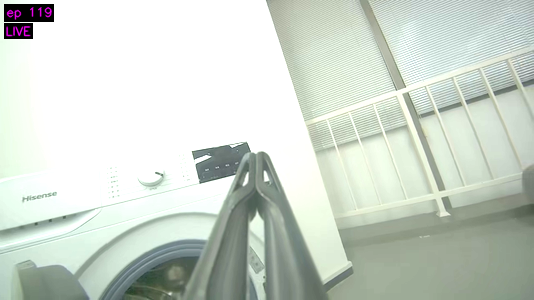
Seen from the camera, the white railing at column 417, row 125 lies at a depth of 1.68 m.
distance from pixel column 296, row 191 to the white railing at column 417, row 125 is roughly 1.25 m
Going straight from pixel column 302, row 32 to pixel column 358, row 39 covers 0.57 m.
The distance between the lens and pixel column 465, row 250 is 1.10 m.
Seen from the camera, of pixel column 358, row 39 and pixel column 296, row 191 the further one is pixel column 358, row 39.
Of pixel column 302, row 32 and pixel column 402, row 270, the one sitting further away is pixel column 302, row 32.
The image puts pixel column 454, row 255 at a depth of 1.10 m.
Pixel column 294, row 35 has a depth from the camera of 2.13 m.
